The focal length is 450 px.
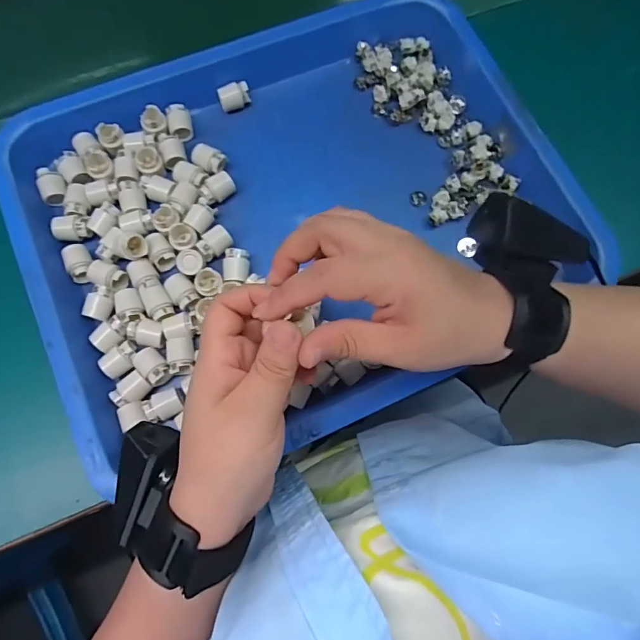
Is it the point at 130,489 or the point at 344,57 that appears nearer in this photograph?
the point at 130,489

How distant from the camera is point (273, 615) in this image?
0.20m

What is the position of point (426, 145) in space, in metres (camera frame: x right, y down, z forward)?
(0.098, -0.162, 0.415)

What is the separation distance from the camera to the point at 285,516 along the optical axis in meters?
0.28

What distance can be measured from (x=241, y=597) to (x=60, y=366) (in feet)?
0.66

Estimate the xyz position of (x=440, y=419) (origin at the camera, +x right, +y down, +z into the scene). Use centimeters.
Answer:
(11.0, 9.2, 41.4)

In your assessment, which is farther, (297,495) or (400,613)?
(297,495)

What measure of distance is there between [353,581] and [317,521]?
0.05 m

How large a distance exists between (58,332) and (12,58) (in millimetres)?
976

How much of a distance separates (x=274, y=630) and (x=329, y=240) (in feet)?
0.60

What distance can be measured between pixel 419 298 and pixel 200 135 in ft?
0.96

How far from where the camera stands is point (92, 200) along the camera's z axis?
1.214 ft

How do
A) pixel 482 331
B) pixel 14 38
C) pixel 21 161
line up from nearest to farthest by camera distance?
1. pixel 482 331
2. pixel 21 161
3. pixel 14 38

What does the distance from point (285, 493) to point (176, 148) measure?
11.73 inches

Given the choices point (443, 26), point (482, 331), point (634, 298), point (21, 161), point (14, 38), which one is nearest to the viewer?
point (482, 331)

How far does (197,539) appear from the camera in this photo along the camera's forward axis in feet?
0.72

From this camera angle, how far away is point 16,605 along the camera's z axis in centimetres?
75.4

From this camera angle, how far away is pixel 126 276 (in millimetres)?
357

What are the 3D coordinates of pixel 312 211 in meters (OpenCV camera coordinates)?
(-0.007, -0.098, 0.402)

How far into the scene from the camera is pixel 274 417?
22.1 cm

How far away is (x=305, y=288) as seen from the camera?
0.724 ft

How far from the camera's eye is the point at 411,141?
1.367 ft
